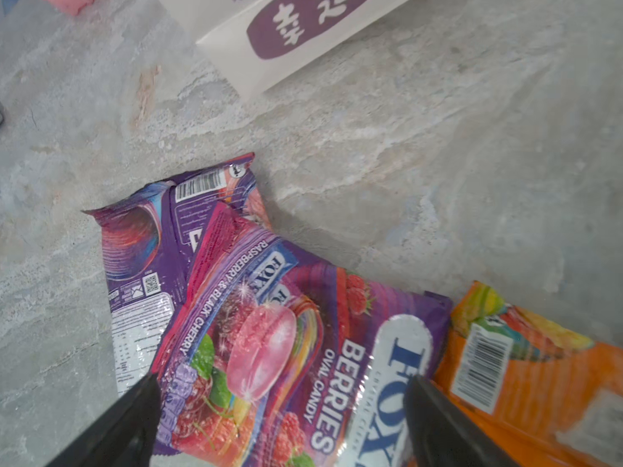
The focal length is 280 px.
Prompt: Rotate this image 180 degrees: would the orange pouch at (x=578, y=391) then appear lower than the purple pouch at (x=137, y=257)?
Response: No.

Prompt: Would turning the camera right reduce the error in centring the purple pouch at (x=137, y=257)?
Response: No.

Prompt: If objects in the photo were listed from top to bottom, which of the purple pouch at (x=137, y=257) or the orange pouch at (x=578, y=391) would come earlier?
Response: The purple pouch.

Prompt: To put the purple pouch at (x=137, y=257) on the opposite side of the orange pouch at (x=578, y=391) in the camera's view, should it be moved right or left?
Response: Right.

